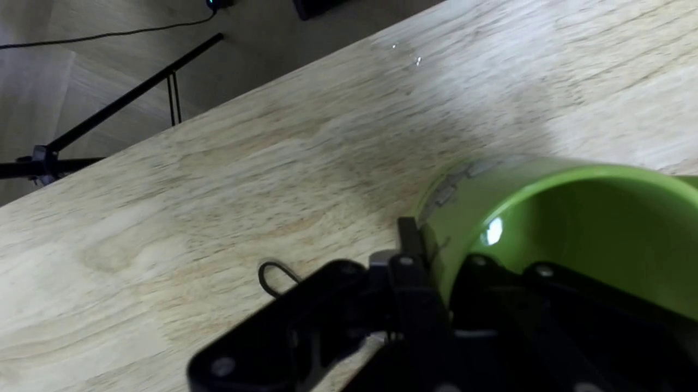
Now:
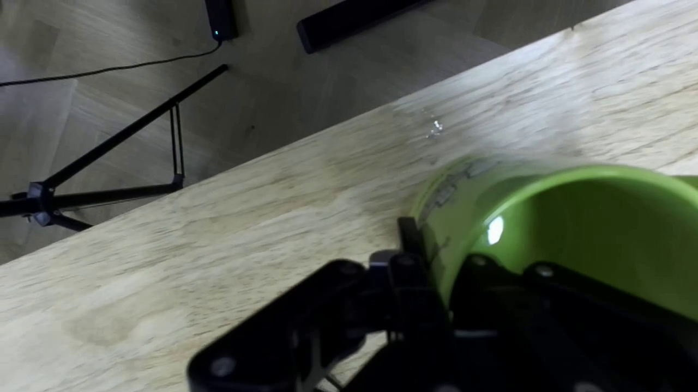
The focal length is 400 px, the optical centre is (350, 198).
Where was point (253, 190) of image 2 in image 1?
[242, 124]
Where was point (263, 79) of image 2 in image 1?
[259, 48]
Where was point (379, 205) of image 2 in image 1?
[358, 135]
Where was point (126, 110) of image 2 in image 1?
[124, 82]
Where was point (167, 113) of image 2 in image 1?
[164, 81]
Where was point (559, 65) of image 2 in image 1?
out of view
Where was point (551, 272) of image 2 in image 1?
on the gripper
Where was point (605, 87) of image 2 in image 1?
[567, 17]
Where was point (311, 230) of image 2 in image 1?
[297, 159]
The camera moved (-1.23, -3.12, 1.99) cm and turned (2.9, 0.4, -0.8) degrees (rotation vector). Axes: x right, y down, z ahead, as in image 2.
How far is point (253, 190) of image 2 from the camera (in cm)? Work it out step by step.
Same point in image 1: (242, 124)
Lens distortion: small
Corrected for the turn = (242, 124) rotated by (-2.9, -0.4, 0.8) degrees = (241, 143)
Parallax in y = 143 - 190 = -47 px
Pixels from centre = 143 - 198 = -55 px
Depth = (focal length * move down - pixels from centre * move ahead) / parallax = (400 * (-3.12) - (-55) * 1.99) / (-47) = (-1248 - (-109.45)) / (-47) = -1138.55 / (-47) = 24.2 cm
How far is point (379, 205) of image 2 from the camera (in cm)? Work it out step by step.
Same point in image 1: (358, 135)
Lens distortion: small
Corrected for the turn = (358, 135) rotated by (-2.9, -0.4, 0.8) degrees = (356, 156)
Parallax in y = 156 - 205 = -49 px
Pixels from centre = 156 - 198 = -42 px
Depth = (focal length * move down - pixels from centre * move ahead) / parallax = (400 * (-3.12) - (-42) * 1.99) / (-49) = (-1248 - (-83.58)) / (-49) = -1164.42 / (-49) = 23.8 cm
